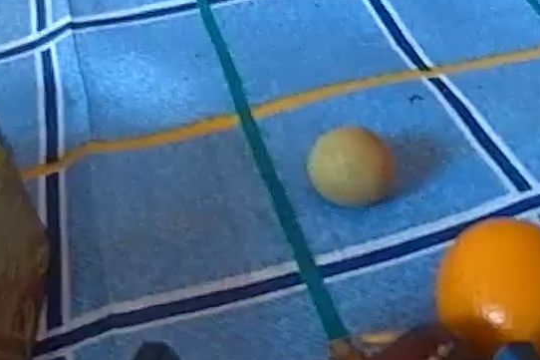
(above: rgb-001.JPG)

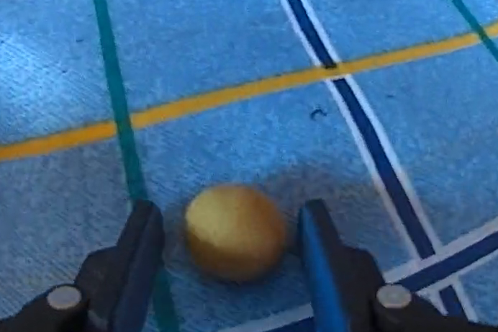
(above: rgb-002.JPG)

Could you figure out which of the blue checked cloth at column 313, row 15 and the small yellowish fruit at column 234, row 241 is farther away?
the blue checked cloth

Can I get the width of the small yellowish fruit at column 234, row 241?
28 millimetres

